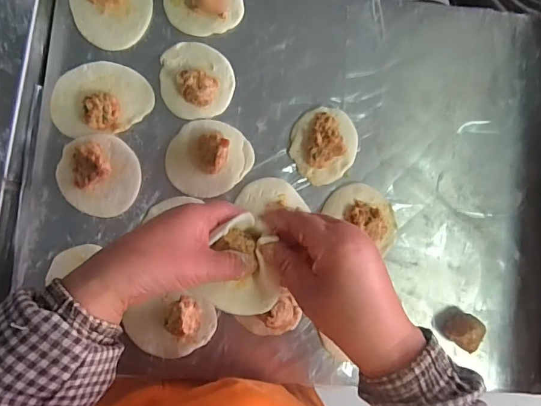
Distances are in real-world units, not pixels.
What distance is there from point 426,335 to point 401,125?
0.994ft

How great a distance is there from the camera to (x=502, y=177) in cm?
56.4

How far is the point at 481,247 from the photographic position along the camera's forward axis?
555 mm

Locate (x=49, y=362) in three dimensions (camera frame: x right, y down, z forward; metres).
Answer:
(-0.128, 0.092, 0.251)

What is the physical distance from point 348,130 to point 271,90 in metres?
0.108

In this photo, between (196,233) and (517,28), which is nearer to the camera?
(196,233)

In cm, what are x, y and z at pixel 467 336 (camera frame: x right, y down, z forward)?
(22.5, 15.2, 51.0)

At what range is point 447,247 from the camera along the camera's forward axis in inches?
21.60

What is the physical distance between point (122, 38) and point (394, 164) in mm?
370

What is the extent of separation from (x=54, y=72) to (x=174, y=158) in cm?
17.7

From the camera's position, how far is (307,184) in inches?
20.69

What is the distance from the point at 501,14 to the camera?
0.579m

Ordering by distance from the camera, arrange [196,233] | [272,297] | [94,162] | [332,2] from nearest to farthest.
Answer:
[196,233] → [272,297] → [94,162] → [332,2]

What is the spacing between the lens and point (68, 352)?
0.253 meters

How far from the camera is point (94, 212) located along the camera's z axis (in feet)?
1.598

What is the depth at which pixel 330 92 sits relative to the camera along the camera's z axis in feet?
1.760

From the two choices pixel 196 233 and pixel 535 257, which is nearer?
pixel 196 233

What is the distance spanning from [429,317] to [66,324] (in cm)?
42.7

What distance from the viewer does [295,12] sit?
53.7 cm

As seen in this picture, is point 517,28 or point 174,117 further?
point 517,28

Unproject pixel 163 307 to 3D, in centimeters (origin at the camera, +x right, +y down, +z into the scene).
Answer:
(-12.0, 11.6, 48.4)

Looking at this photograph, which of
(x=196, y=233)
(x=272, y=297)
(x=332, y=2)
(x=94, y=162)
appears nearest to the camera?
(x=196, y=233)

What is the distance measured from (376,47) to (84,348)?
0.475 metres
